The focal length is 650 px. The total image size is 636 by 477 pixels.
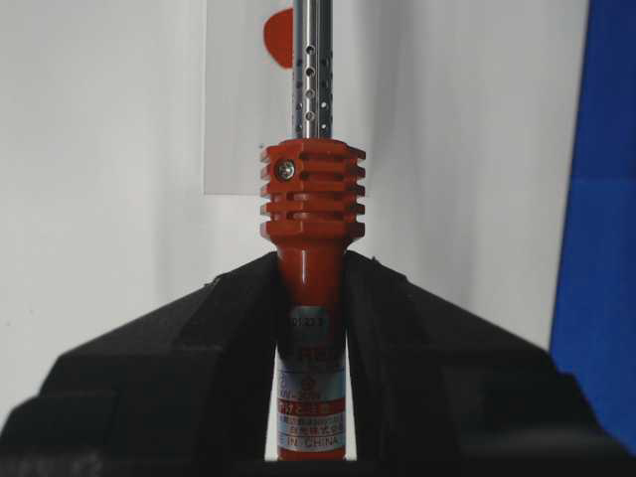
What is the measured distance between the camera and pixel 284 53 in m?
0.202

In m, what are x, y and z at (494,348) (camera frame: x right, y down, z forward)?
(0.023, 0.013, 0.082)

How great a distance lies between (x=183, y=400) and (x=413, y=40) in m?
0.184

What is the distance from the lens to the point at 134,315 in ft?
0.740

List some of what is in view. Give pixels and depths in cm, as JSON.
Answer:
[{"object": "soldering iron", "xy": [310, 258], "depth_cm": 14.9}]

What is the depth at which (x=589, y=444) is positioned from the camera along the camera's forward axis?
6.7 centimetres

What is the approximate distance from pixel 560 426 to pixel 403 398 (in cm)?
1.7

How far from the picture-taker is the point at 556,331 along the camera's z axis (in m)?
0.276

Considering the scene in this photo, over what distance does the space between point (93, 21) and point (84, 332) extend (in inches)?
4.04

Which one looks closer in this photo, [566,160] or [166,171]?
[166,171]

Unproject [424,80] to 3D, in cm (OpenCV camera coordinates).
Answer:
(3.9, -5.9, 22.9)

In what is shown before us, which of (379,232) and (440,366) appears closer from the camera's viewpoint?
(440,366)

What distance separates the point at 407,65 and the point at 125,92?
0.096 meters

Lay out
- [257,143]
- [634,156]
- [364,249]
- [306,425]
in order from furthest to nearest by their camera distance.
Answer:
[634,156] > [364,249] > [257,143] > [306,425]

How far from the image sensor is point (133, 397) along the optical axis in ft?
0.235

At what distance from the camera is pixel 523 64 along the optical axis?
236mm

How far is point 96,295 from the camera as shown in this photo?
0.221 meters

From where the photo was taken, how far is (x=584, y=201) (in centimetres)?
26.3
